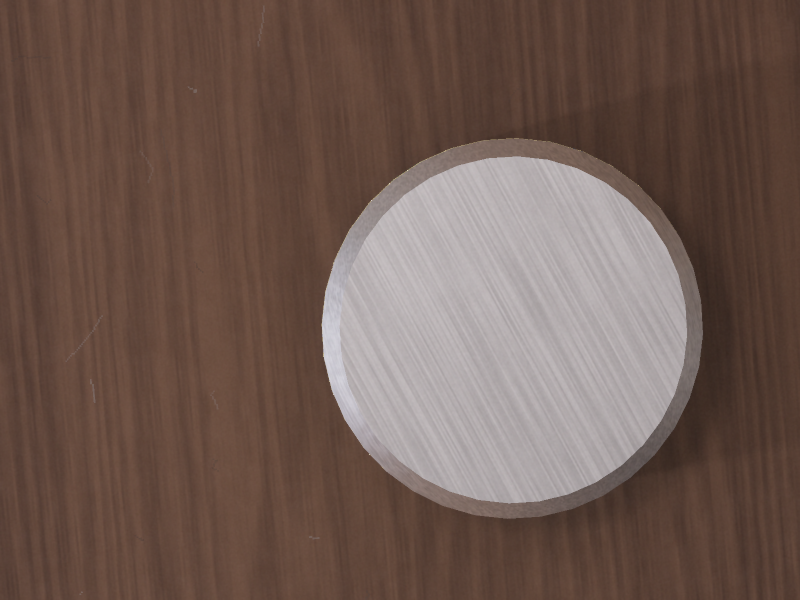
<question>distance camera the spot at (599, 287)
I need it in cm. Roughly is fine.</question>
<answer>54</answer>
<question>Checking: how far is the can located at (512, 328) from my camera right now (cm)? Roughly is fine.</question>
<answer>54</answer>
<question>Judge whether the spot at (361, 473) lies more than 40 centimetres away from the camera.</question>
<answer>Yes</answer>
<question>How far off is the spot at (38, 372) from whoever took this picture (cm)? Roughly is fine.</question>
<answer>58</answer>
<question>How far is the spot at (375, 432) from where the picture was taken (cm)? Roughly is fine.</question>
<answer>54</answer>
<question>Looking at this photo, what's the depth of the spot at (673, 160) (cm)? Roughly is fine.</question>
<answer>58</answer>
